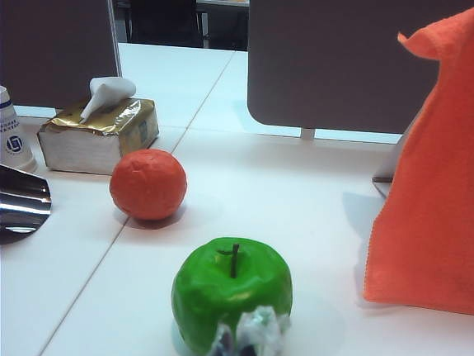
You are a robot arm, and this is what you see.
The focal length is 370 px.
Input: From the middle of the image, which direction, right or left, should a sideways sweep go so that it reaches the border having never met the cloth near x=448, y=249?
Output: left
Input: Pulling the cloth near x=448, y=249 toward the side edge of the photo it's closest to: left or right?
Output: right
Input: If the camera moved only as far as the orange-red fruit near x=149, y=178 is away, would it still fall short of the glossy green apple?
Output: no
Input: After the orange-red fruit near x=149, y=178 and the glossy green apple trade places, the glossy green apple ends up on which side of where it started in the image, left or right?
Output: left
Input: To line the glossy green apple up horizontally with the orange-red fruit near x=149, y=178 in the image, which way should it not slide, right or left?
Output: right
